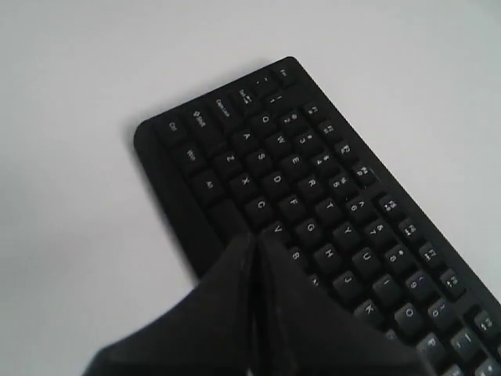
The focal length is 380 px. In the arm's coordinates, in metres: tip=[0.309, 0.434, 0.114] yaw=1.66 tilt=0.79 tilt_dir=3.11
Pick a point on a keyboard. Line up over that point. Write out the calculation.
Keyboard: at (258, 157)
Going straight down, the gripper lands at: (222, 313)
Gap right in the image ≈ 0.019 m
Gap up in the image ≈ 0.098 m
Image right, in the arm's axes = (cos(yaw), sin(yaw)) = (cos(1.66), sin(1.66)) = (-0.089, 0.996)
Image up, in the arm's axes = (-sin(yaw), cos(yaw)) = (-0.996, -0.089)
Move = gap right * image right + gap up * image up = 0.019 * (-0.089, 0.996) + 0.098 * (-0.996, -0.089) = (-0.099, 0.010) m
New position = tip + move = (0.309, 0.434) + (-0.099, 0.010) = (0.210, 0.444) m
Distance to move = sqrt((-0.099)^2 + 0.010^2) = 0.100 m
Already lined up (within 0.02 m)? 0.100 >= 0.02, so no
